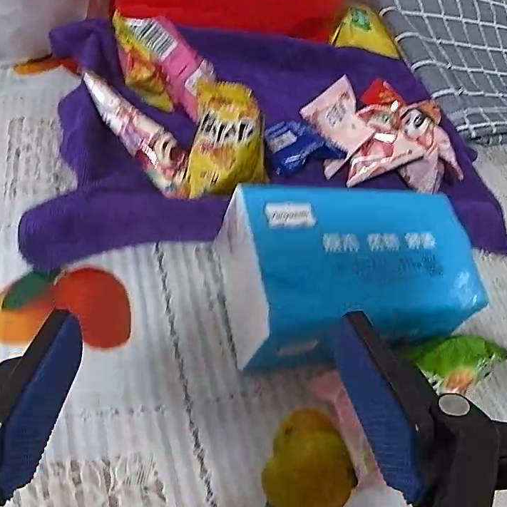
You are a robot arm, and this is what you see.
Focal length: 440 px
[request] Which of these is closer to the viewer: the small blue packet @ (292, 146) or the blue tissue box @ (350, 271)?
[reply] the blue tissue box
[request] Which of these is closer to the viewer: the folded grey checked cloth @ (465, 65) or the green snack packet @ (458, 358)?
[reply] the green snack packet
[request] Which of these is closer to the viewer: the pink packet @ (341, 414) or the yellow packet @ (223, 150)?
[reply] the pink packet
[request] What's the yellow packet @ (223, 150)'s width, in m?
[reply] approximately 0.044 meters
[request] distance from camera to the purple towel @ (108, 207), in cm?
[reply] approximately 23.8 centimeters
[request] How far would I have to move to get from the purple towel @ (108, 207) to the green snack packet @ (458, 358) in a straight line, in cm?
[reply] approximately 21.8 centimeters
